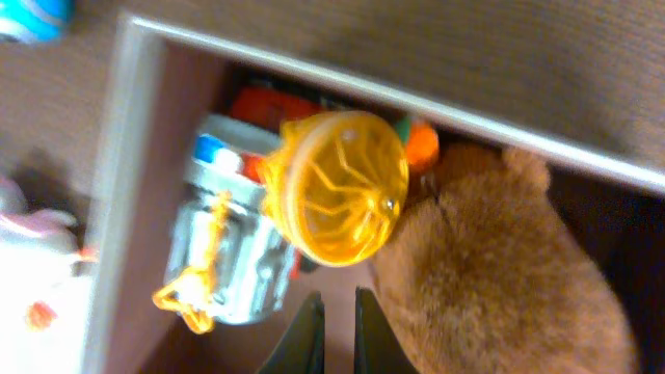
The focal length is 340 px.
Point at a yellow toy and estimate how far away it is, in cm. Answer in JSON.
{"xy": [334, 176], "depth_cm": 11.0}
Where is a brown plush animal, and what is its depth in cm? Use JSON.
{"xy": [500, 302], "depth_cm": 10.1}
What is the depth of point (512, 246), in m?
0.107
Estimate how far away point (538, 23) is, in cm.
15.2
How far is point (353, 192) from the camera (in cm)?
11.5
